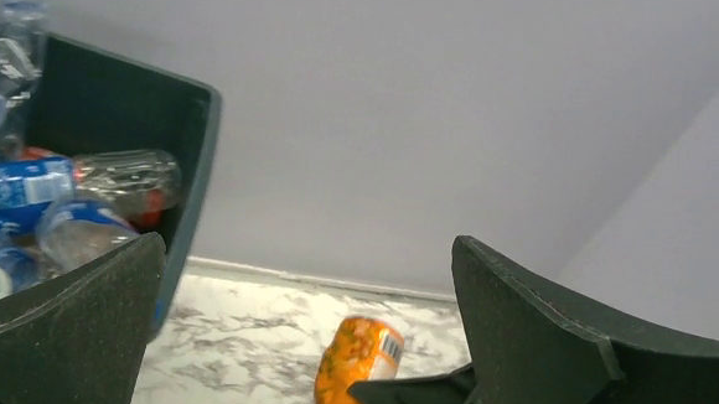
Which side of the image centre is crowded by the bin @ (x=99, y=102), right or left?
Left
Sweeping your eyes across from the right edge, would the bin @ (x=99, y=102) be seen after or before the midpoint?
After
